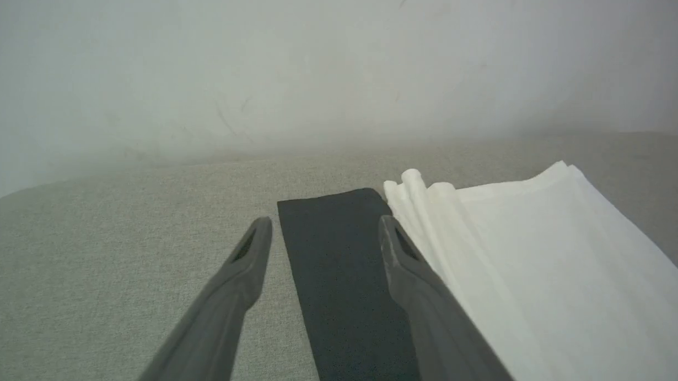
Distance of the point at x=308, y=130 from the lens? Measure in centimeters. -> around 49.3 centimeters
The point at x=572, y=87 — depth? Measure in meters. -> around 0.507 meters
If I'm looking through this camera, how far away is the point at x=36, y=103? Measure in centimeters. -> around 36.2 centimeters
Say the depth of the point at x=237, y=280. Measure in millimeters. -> around 76 millimeters
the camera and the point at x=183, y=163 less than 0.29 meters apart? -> no
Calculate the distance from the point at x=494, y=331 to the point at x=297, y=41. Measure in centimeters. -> around 39.3 centimeters
